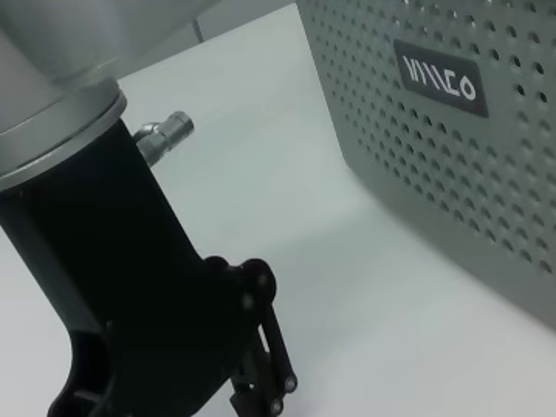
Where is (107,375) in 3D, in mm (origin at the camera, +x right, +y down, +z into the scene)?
(-50, 49, 273)

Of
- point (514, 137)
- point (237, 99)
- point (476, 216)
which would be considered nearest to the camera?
point (514, 137)

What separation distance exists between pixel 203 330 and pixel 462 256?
0.16 m

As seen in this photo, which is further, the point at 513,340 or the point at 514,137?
the point at 513,340

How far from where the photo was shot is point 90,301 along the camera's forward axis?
260 mm

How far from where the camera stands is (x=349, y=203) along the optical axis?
1.623 ft

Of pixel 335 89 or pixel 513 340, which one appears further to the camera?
pixel 335 89

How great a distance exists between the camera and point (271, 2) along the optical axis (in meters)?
0.88

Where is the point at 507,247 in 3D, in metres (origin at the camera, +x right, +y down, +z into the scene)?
(0.087, 0.015, 0.367)

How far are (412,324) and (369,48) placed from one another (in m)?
0.12

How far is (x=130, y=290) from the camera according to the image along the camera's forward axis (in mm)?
267

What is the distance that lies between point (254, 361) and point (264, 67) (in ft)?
1.31

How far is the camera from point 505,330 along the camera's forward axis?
0.38 meters

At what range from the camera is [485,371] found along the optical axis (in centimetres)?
36.9

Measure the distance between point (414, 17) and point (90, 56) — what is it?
159 millimetres

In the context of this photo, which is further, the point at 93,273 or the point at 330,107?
the point at 330,107

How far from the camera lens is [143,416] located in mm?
275

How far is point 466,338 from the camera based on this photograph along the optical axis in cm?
38.6

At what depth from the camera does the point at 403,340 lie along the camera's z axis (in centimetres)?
39.6

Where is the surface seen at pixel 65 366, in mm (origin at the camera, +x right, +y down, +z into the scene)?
(-101, 75, 443)

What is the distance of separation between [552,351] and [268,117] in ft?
0.95

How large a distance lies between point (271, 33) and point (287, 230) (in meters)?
0.29

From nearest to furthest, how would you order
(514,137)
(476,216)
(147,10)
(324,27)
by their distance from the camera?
(147,10), (514,137), (476,216), (324,27)
